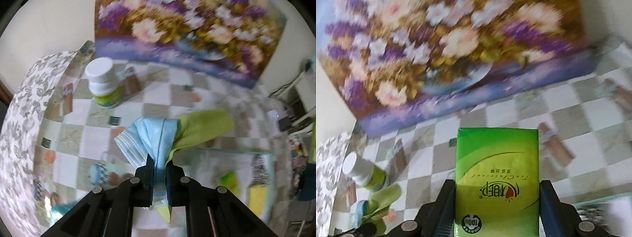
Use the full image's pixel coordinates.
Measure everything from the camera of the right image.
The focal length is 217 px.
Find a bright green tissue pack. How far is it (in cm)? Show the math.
Pixel: (497, 182)
Edges: (455, 183), (539, 183)
Apparent size = 539 - 455 = 84 px
True size: about 4.5 cm
Distance = focal length * true size / apparent size = 217 * 4.5 / 84 = 11.6 cm
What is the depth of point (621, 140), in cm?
31.6
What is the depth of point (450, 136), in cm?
44.9
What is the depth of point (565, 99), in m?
0.403
